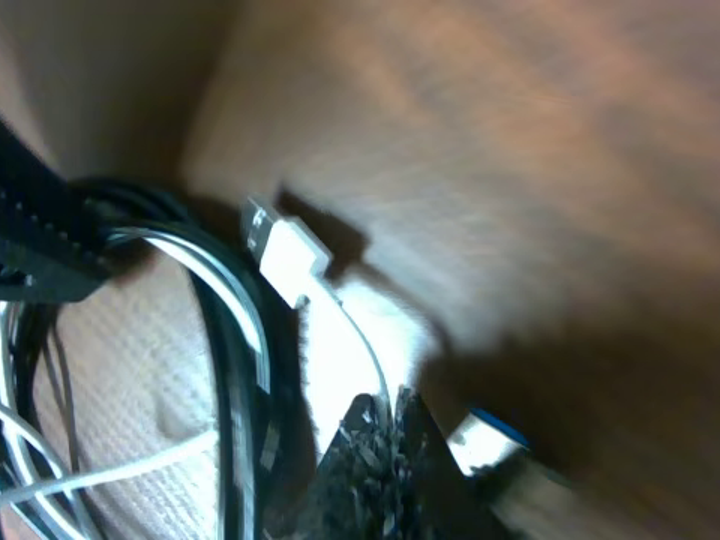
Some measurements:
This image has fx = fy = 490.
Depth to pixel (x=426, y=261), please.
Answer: 10.4cm.
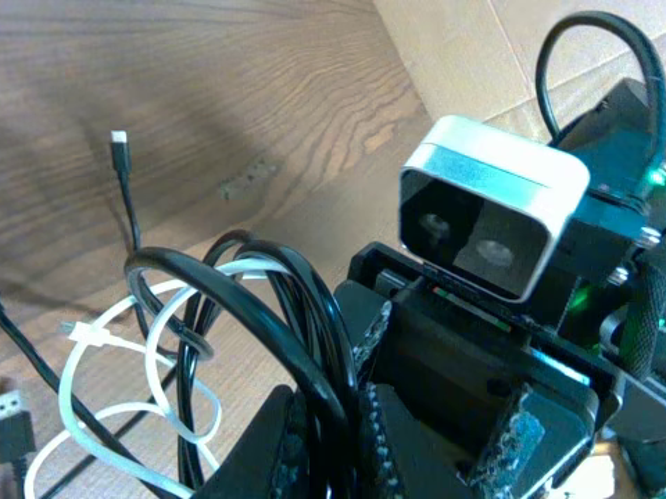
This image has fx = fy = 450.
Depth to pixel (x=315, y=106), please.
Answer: 54.1cm.
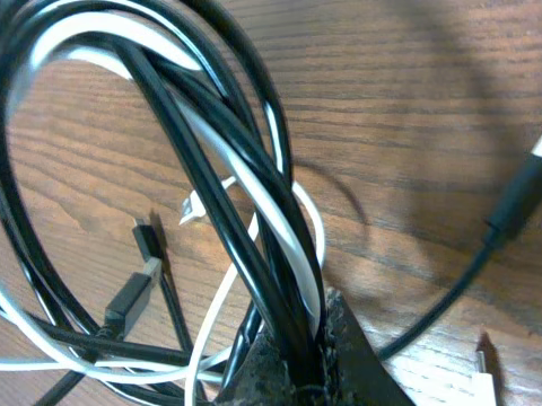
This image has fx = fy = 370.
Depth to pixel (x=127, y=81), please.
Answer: 25.9cm.
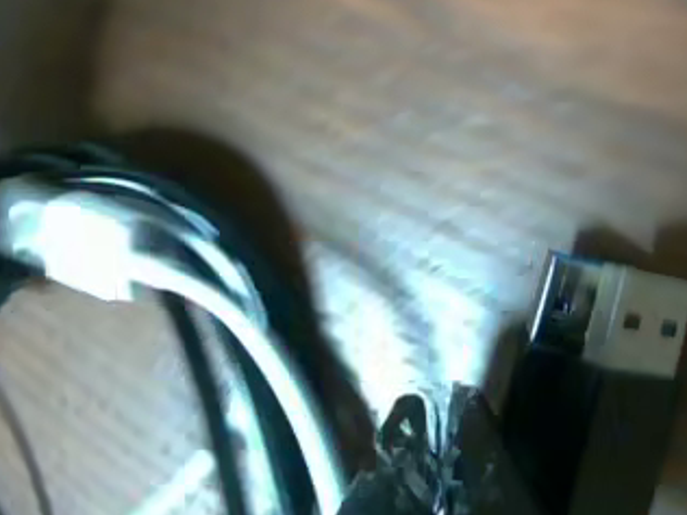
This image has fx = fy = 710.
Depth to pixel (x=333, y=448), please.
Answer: 11.5cm.
